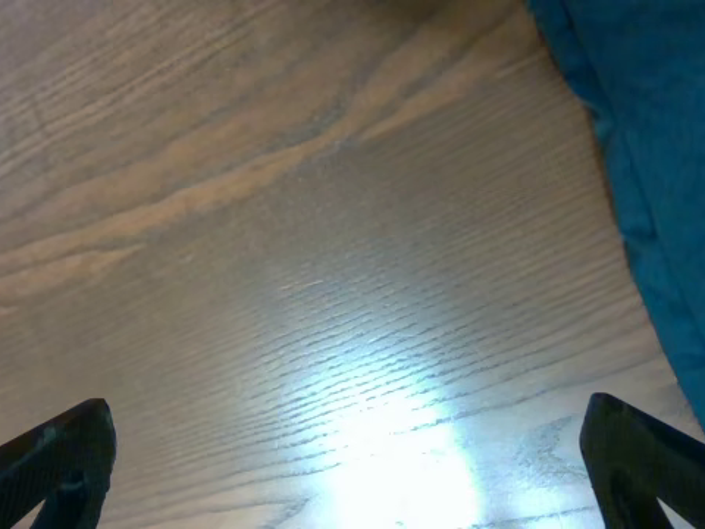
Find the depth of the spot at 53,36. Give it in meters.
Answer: around 0.268 meters
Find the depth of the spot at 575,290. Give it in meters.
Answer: around 0.249 meters
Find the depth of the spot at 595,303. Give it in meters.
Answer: around 0.249 meters
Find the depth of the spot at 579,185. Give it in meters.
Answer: around 0.241 meters
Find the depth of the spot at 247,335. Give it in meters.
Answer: around 0.280 meters
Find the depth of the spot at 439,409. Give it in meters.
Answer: around 0.270 meters
